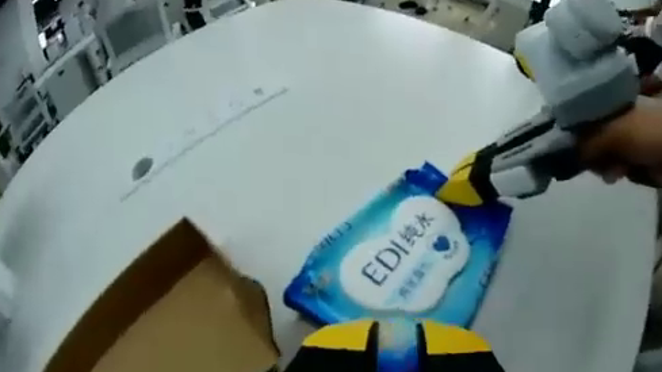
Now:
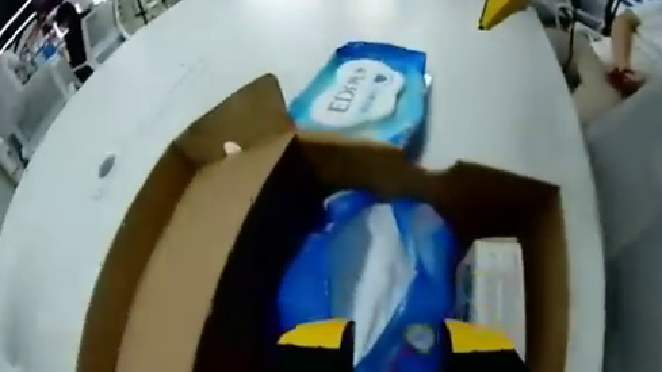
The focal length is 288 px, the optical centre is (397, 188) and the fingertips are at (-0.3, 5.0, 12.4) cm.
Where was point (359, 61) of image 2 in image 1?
[429, 200]
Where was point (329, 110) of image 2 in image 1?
[362, 275]
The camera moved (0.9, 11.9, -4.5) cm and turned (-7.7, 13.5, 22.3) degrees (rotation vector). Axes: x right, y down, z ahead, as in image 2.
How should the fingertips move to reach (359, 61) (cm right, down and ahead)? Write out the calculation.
In image 1: (429, 200)
Lens distortion: too large to triangulate
Depth ≈ 29.2 cm
Right of the camera ≈ -4.2 cm
Down from the camera ≈ -14.0 cm
Offset = (right, down, depth) - fingertips = (-4.2, -14.0, 29.2) - (-0.3, 5.0, 12.4) = (-3.9, -19.0, 16.8) cm
Would the fingertips close on that exact spot? no
